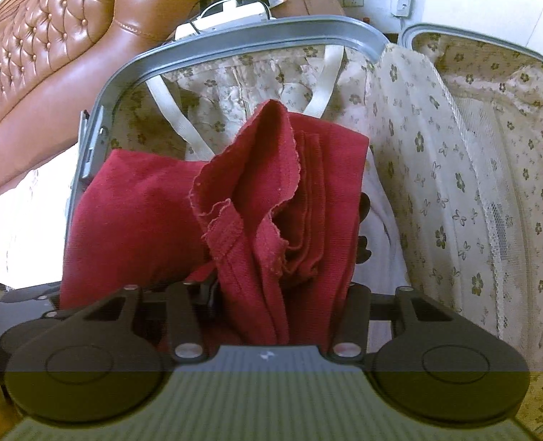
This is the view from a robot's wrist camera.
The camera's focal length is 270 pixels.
Question: Figure out whether the spot at column 476, row 74 or the spot at column 92, row 327 is nearer the camera.
Answer: the spot at column 92, row 327

Question: the spot at column 117, row 37 vs the spot at column 195, row 431, which is further away
Answer: the spot at column 117, row 37

Question: Compute the depth of the spot at column 487, row 338 in camera coordinates. Use m.
Answer: 0.050m

